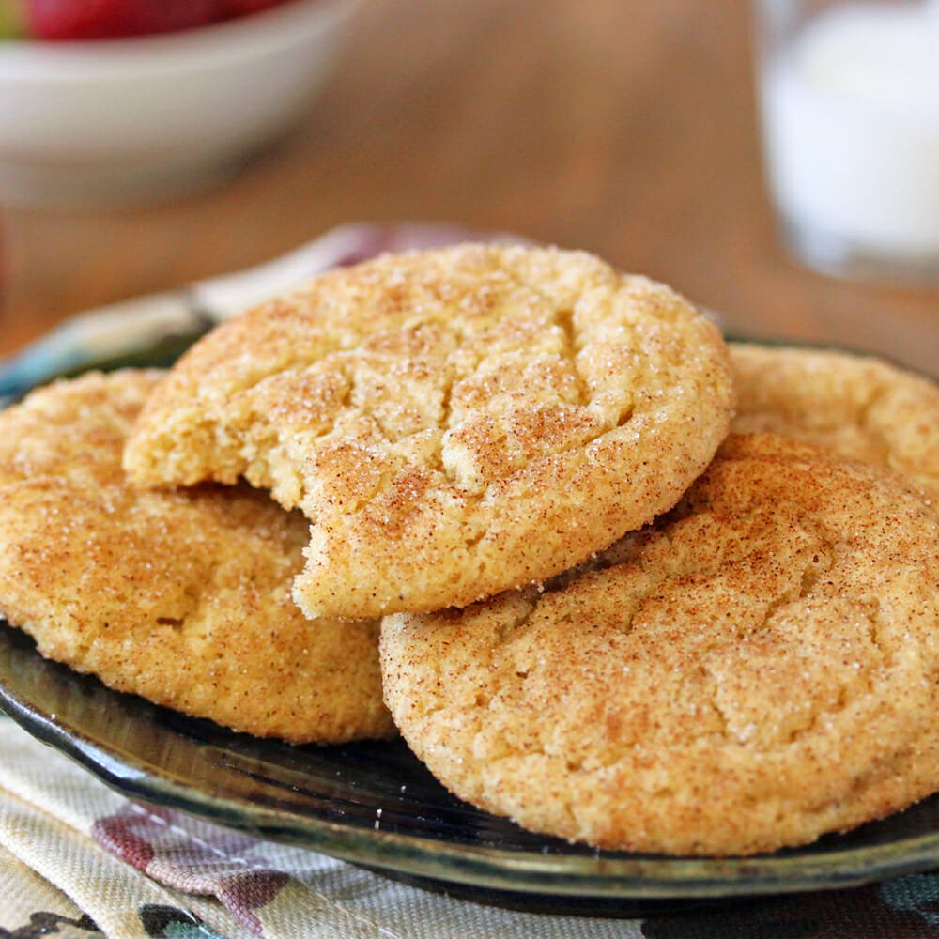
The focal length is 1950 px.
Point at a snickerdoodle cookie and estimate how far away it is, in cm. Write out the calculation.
Location: (449, 419)
Endpoints: (130, 447), (731, 391)
Size in pixels = sqrt((731 - 130)**2 + (447 - 391)**2) = 604 px
Physical size ~ 7.9 cm
Distance = focal length * physical size / size in pixels = 1950 * 7.9 / 604 = 25.5 cm
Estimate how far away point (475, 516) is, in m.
0.237
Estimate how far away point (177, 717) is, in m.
0.255
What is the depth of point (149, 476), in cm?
27.0
